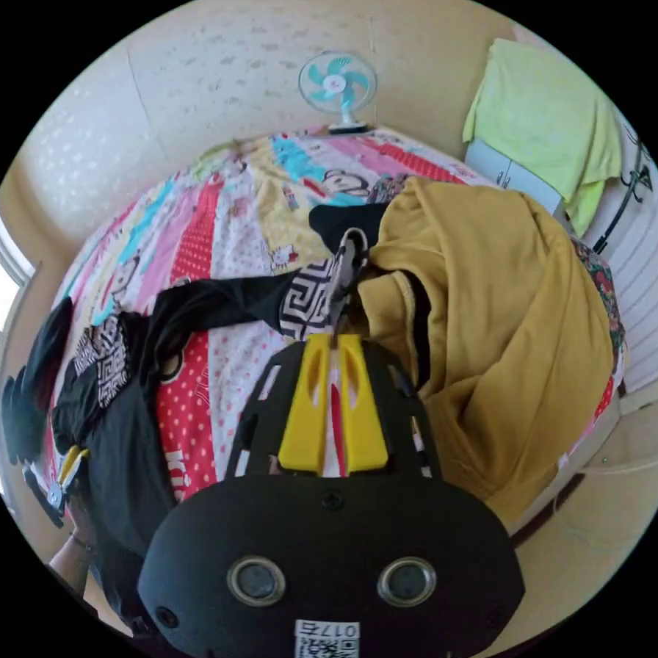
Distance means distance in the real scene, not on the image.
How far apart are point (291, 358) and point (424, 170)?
57.8 cm

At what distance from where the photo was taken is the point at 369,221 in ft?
0.727

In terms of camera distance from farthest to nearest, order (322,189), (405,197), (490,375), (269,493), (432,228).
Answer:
(322,189) → (405,197) → (432,228) → (490,375) → (269,493)

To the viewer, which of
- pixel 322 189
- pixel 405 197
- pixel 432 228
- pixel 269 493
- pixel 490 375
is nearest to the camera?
pixel 269 493

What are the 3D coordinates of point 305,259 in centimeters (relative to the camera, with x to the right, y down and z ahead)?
(-3.2, -9.6, 27.4)

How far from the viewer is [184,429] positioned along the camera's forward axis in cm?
17.7

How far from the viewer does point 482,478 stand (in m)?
0.076

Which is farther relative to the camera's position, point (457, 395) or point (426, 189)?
point (426, 189)

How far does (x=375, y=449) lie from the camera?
0.059m

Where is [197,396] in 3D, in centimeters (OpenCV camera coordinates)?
(-14.8, 7.4, 19.5)

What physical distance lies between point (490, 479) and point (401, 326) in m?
0.114

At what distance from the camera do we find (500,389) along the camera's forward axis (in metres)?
0.091

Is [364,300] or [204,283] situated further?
[204,283]

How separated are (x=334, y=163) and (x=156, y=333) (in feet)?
1.887

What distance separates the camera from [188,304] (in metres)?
0.242

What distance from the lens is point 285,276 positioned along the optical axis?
0.240 m

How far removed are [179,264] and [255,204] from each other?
0.197 m

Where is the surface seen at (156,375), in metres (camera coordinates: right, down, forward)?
(-0.223, 0.056, 0.206)

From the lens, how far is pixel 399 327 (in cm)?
13.8

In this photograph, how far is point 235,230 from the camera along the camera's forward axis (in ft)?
1.097

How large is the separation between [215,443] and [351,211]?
0.304m

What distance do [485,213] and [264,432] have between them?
240 mm

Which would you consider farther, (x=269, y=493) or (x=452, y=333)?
(x=452, y=333)
